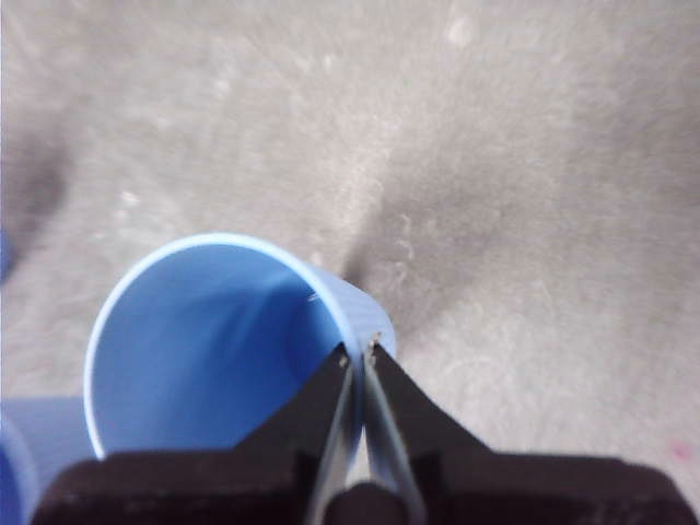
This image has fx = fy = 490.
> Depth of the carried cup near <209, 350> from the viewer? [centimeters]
Close to 18.2 centimeters.
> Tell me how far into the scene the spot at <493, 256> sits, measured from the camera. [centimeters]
I'd estimate 26.0 centimeters.
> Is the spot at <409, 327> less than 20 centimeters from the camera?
Nope.
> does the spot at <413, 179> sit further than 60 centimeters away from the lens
Nope.
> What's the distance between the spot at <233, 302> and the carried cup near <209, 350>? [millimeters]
Best guess: 20 millimeters.
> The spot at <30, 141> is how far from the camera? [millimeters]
The camera is 327 millimeters from the spot at <30, 141>.
